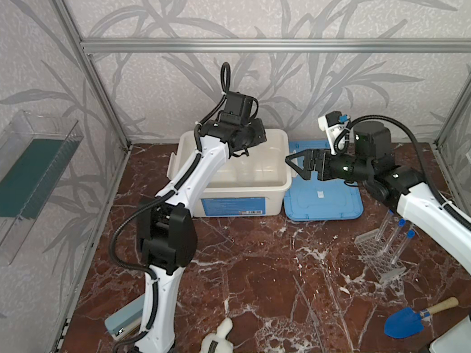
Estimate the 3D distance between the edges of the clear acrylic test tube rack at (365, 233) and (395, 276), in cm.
13.7
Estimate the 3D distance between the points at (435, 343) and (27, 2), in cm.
116.7
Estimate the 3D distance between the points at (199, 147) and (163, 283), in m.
0.262
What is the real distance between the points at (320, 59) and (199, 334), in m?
0.852
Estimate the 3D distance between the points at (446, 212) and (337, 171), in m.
0.231
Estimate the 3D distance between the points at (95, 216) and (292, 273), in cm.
66.8
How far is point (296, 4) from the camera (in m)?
0.904
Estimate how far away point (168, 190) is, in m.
0.579
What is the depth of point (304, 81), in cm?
109.0
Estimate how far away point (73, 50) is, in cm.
95.1
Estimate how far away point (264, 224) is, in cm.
101.7
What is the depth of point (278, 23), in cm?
94.0
